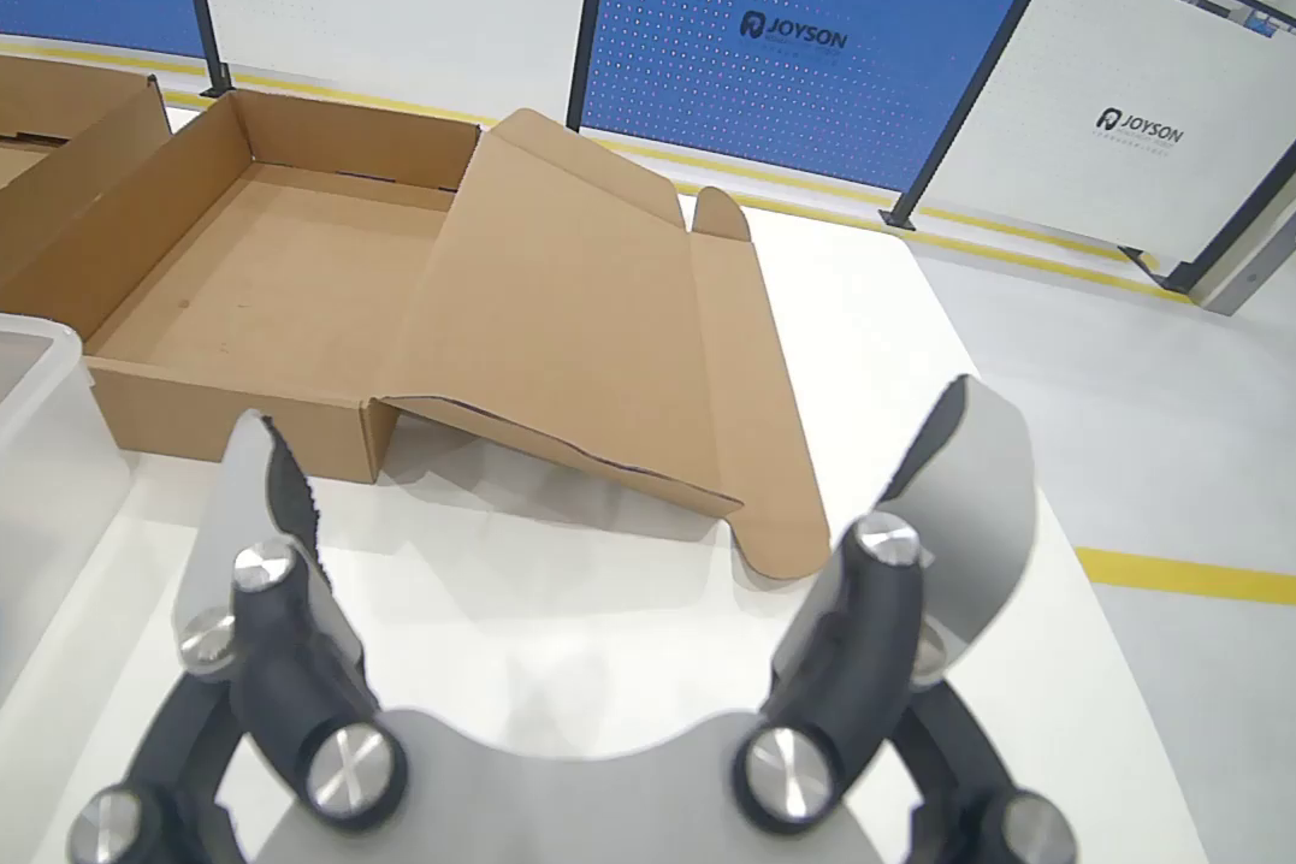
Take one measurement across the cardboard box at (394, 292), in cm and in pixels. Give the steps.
Actual size ≈ 48.0 cm
Edge pixels: (68, 227), (784, 370)
Size in the image = √((784 - 68)² + (370 - 227)²) = 730 px
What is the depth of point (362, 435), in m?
0.283
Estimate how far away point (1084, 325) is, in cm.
208.8
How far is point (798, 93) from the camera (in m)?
2.210
